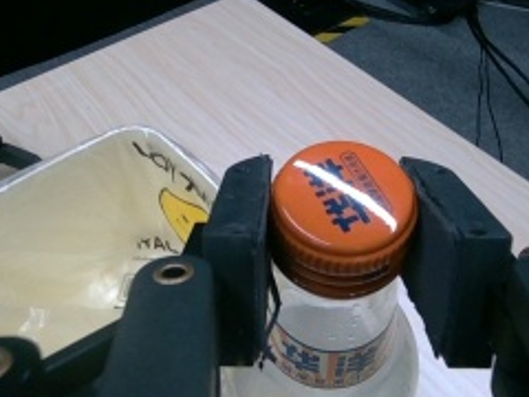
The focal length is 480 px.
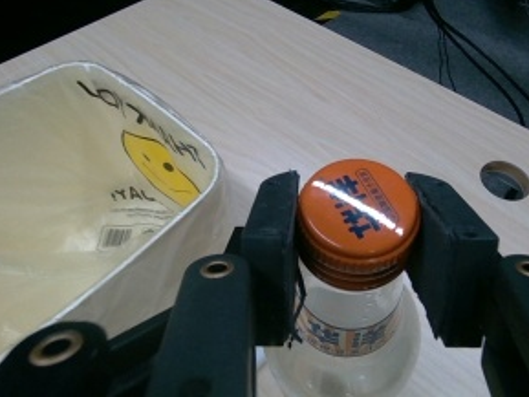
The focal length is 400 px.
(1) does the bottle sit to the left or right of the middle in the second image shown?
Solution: Right
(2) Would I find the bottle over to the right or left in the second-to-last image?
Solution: Right
